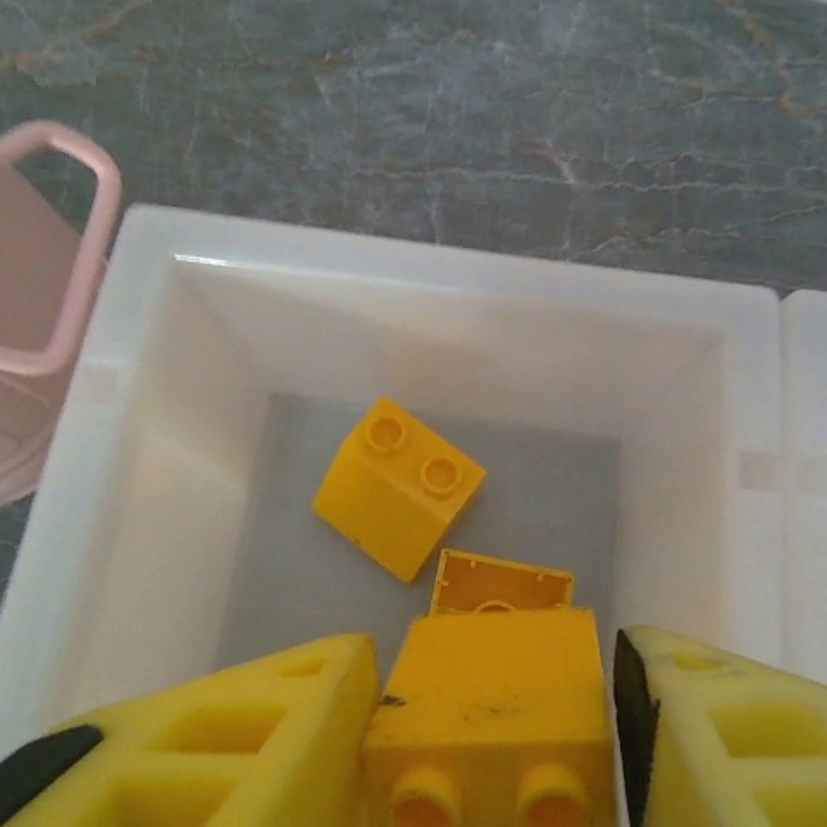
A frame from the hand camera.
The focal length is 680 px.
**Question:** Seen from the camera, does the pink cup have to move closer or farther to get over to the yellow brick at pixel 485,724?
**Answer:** closer

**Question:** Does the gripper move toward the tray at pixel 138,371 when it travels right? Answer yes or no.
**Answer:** No.

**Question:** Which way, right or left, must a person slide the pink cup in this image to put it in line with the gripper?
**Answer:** right

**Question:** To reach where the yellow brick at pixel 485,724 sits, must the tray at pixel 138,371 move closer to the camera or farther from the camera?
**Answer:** closer

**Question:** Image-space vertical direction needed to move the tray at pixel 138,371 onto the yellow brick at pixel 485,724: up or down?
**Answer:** down

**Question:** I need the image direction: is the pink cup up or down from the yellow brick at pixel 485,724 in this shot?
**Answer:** up

